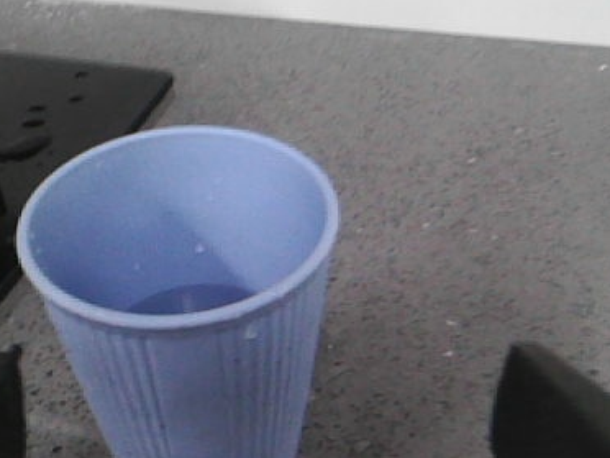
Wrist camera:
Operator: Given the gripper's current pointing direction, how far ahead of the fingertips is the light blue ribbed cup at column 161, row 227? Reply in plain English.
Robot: The approach-axis offset between the TCP and the light blue ribbed cup at column 161, row 227 is 0.130 m.
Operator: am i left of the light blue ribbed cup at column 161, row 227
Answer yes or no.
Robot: no
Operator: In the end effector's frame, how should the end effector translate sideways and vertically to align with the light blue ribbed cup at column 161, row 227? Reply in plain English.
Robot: To line the gripper up with the light blue ribbed cup at column 161, row 227 in its own frame, it should move 0.032 m left and 0.028 m down.
